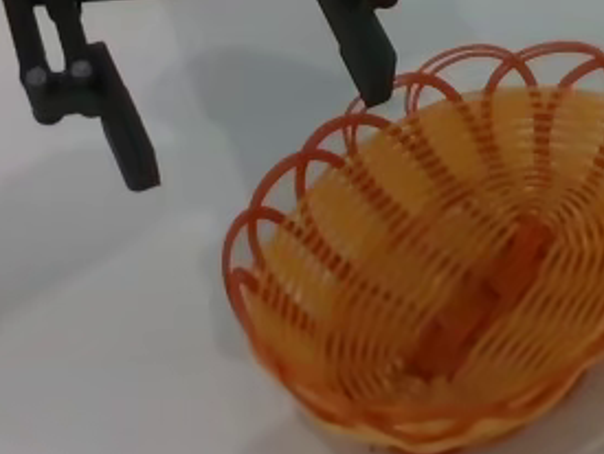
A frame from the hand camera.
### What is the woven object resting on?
It is resting on a plain white surface.

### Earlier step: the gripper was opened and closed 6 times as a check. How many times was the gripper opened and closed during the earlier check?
It was opened and closed 6 times.

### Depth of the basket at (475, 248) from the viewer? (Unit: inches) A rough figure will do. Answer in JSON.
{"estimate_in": 16}

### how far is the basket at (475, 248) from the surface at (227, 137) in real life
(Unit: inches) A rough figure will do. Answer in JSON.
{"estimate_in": 5}

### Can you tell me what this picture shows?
It shows the dark fingers of a gripper above a white surface, beside an orange-brown woven basket with a looped rim.

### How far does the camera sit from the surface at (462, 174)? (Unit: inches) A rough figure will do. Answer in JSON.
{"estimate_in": 17}

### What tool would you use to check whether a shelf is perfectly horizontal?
A spirit level

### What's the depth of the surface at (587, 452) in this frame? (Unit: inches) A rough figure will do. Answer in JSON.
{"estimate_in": 14}

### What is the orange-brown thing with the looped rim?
It is a woven basket.

